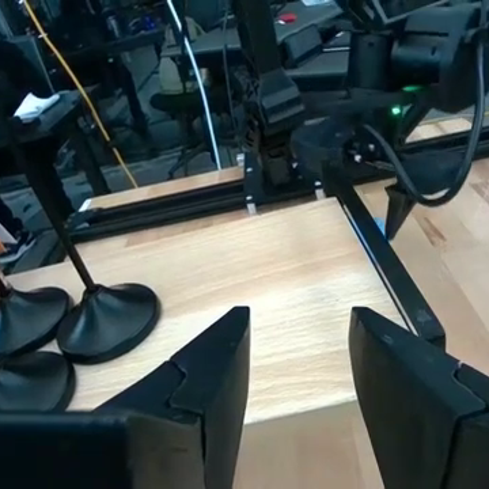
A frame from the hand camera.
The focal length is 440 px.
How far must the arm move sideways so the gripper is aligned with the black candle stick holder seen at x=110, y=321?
Left by 103 mm
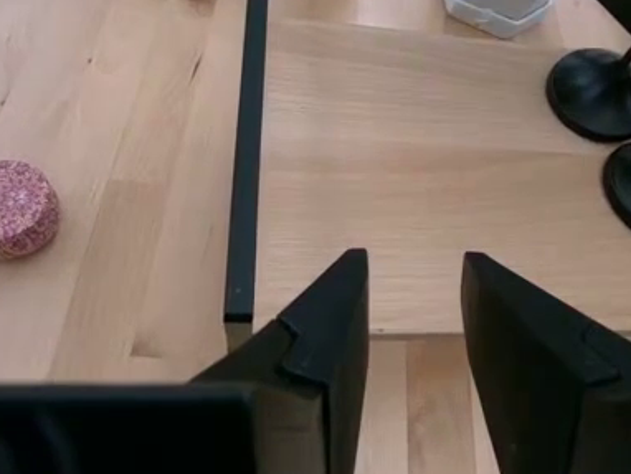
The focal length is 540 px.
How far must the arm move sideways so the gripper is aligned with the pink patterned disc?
Left by 250 mm
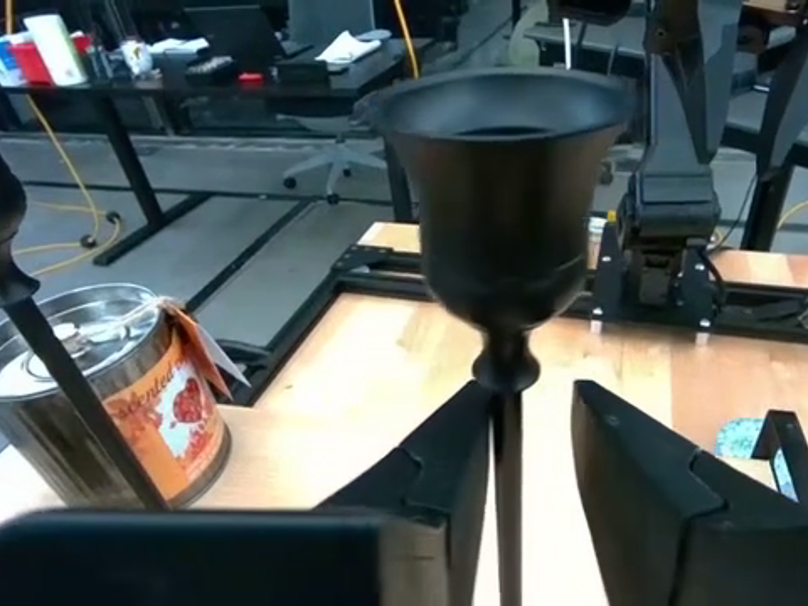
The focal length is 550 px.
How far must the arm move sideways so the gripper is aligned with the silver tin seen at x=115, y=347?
Left by 160 mm
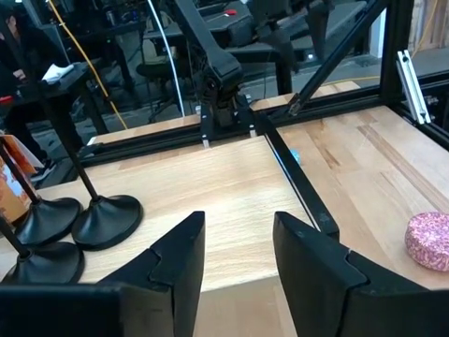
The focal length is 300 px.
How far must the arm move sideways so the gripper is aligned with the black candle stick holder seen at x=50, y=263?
Left by 139 mm
